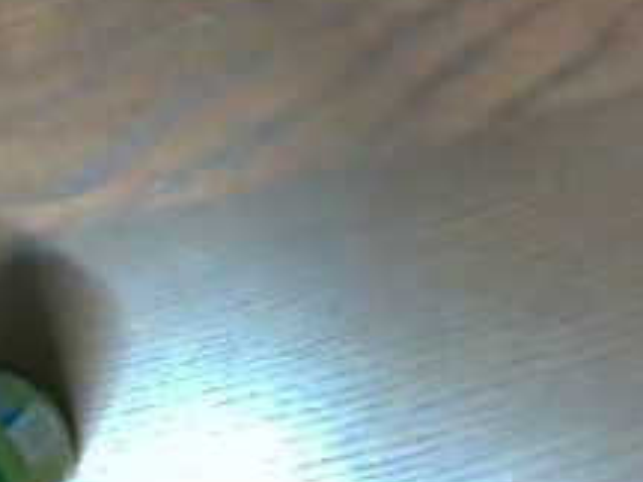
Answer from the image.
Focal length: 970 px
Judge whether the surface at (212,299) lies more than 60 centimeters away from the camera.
No
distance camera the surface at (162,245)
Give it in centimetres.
Roughly 37.6 centimeters
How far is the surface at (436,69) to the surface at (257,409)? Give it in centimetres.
Roughly 14.8 centimeters
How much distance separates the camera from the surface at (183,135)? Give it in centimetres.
Roughly 36.6 centimeters
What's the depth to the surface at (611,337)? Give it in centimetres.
Roughly 36.3 centimeters
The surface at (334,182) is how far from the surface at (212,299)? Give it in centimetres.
Roughly 6.6 centimeters
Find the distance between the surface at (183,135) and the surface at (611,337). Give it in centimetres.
Roughly 17.3 centimeters
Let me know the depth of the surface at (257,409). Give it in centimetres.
Roughly 38.5 centimeters
